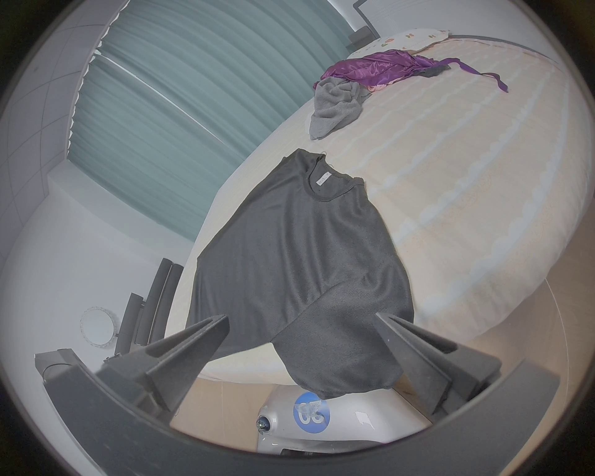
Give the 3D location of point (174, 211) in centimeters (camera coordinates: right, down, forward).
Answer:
(-174.1, -37.7, 192.6)

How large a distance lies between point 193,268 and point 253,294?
1.922 ft

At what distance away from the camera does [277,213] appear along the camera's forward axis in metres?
0.356

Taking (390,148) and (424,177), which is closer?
(424,177)

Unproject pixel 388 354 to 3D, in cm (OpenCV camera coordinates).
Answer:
(7.8, 10.0, 10.8)

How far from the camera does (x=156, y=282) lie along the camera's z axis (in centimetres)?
166.3

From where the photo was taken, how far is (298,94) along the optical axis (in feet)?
3.971

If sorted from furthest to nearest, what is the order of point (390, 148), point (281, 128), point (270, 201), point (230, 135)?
point (230, 135) → point (281, 128) → point (270, 201) → point (390, 148)

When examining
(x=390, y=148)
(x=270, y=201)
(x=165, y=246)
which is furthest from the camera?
(x=165, y=246)

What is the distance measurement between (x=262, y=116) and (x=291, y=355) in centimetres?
178.5

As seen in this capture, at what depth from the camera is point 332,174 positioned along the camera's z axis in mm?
290

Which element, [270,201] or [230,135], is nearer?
[270,201]

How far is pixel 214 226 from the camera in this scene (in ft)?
2.466

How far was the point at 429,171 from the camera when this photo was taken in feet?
0.526

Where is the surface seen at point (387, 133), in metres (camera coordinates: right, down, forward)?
(0.169, -0.196, 0.244)

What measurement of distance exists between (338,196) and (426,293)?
178mm

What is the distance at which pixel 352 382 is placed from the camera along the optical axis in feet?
0.370

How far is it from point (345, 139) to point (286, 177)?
0.175 metres

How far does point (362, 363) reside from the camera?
117 millimetres

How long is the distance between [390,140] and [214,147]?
1795mm

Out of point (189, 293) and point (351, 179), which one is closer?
point (351, 179)

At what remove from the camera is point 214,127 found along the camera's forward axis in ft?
4.275

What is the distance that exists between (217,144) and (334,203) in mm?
1757
